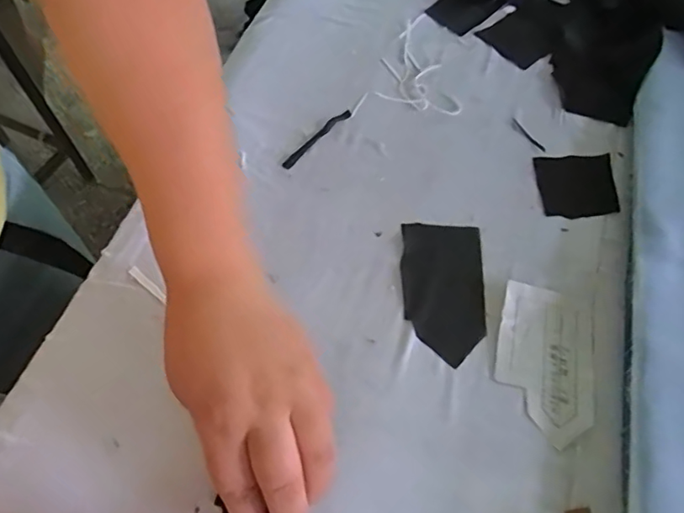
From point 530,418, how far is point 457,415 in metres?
0.043

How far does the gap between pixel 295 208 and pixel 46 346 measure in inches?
7.13

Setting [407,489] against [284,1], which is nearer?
[407,489]

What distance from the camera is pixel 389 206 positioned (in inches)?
15.33

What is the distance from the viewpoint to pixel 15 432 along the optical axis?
30.7cm

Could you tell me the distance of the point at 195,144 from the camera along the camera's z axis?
27.3cm

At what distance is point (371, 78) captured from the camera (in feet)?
1.505

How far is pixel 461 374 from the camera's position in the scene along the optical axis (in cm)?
33.0

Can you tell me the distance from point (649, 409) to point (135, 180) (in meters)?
0.310

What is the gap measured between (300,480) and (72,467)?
0.138 meters

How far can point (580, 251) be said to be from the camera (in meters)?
0.374

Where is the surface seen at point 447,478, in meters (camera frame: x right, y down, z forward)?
(0.058, 0.122, 0.297)

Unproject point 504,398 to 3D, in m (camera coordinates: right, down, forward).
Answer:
(0.098, 0.085, 0.323)

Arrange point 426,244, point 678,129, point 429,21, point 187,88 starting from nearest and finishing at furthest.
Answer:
point 187,88
point 426,244
point 678,129
point 429,21

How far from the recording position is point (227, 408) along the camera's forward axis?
0.252 m

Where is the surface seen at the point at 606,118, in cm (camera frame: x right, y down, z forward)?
(21.3, -11.1, 43.1)

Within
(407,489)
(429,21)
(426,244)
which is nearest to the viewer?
(407,489)

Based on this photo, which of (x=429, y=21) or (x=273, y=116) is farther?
(x=429, y=21)

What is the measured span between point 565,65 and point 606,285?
0.695ft

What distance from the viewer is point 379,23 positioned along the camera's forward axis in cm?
49.9

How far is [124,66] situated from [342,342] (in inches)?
7.66

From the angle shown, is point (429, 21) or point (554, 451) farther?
point (429, 21)

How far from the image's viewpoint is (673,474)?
0.941 ft
